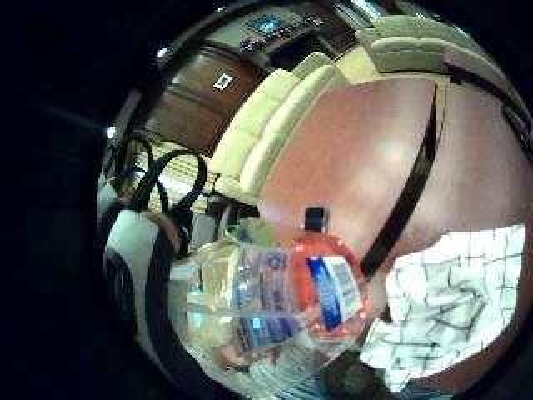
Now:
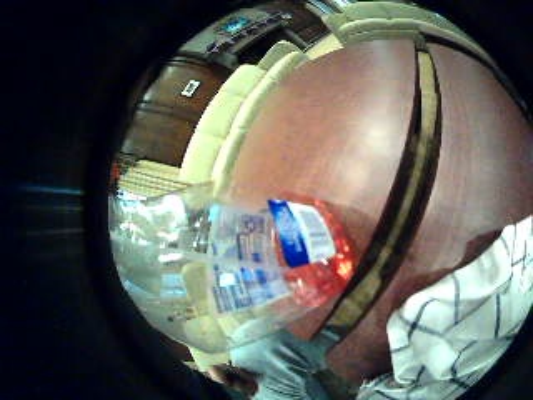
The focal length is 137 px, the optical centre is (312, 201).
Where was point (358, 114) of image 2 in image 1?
[384, 156]
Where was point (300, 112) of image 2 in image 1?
[342, 140]
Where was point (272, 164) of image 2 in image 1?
[318, 176]
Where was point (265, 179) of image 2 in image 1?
[311, 186]
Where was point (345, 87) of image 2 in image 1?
[377, 130]
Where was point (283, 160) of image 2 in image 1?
[329, 176]
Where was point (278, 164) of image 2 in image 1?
[324, 178]
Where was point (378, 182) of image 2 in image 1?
[388, 202]
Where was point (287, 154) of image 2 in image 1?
[332, 172]
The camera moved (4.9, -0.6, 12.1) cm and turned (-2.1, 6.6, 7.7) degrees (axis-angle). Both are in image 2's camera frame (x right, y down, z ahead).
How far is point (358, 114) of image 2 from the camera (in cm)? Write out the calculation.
In image 1: (384, 156)
Lens distortion: too large to triangulate
Depth ≈ 15.9 cm
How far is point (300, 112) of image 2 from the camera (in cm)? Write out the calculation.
In image 1: (342, 140)
Lens distortion: too large to triangulate
Depth ≈ 26.9 cm
